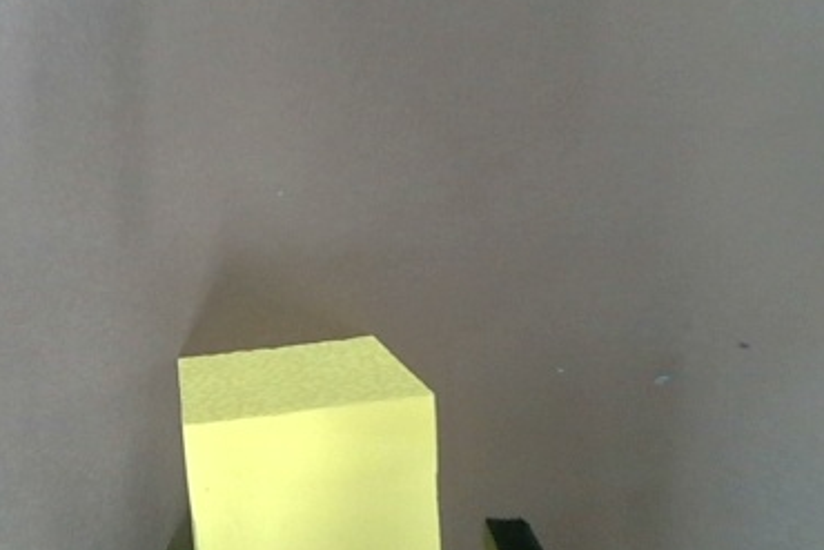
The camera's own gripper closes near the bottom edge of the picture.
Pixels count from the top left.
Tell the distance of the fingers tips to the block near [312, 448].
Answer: 3.0 centimetres
